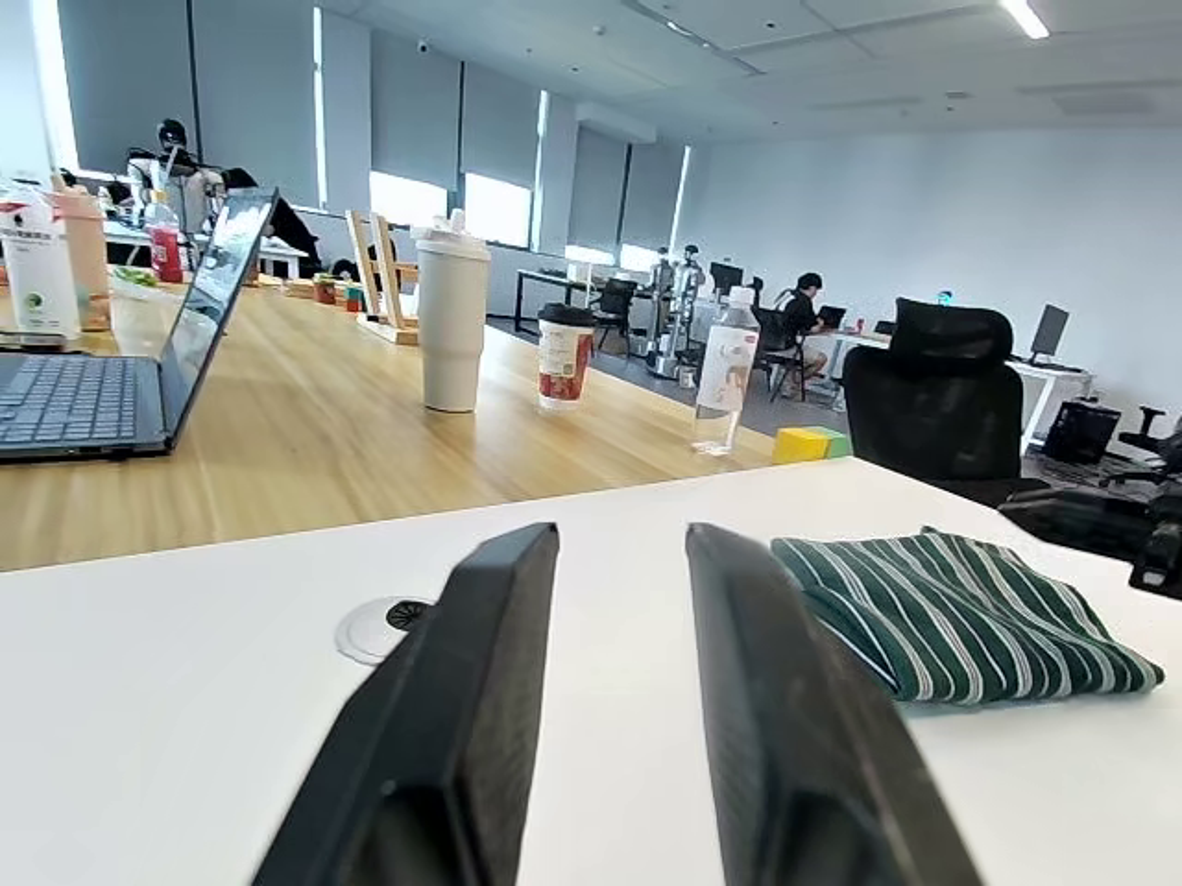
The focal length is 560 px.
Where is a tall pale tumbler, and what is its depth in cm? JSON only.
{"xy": [449, 314], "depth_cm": 62.5}
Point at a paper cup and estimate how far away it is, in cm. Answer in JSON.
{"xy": [564, 355], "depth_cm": 74.8}
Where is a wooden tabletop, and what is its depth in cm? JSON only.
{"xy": [331, 432], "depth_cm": 53.4}
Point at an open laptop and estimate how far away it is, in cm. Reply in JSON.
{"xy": [111, 370], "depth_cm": 57.5}
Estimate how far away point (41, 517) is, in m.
0.333
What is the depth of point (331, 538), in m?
0.348
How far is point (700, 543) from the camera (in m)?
0.082
